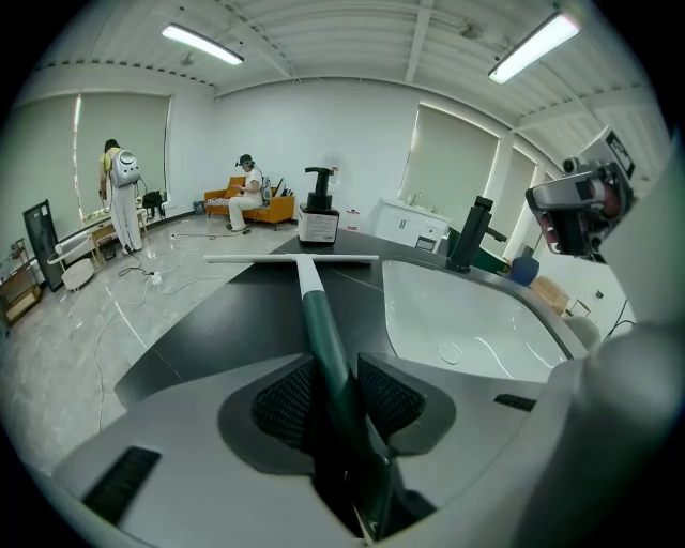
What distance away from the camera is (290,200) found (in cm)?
274.9

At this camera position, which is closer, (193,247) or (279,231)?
(193,247)

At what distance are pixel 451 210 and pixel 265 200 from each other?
3.255 m

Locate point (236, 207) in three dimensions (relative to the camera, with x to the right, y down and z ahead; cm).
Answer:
(-162.7, -103.8, 216.9)

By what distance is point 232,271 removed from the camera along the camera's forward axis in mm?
1425

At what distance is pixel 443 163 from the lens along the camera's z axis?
2.160m

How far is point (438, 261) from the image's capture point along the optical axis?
367 mm

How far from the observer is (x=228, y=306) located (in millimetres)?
143

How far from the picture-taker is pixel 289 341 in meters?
0.129

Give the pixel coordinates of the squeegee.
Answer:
[320, 332]

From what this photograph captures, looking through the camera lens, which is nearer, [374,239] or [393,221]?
[374,239]

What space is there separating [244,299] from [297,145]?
3273 millimetres

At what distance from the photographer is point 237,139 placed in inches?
94.87

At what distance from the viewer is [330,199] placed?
0.289 metres

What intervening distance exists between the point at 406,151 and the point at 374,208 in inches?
43.65

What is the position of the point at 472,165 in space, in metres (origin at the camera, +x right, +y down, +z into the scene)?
(2.318, -1.899, 2.041)

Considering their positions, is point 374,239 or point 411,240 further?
point 411,240

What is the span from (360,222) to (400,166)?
118.8 cm
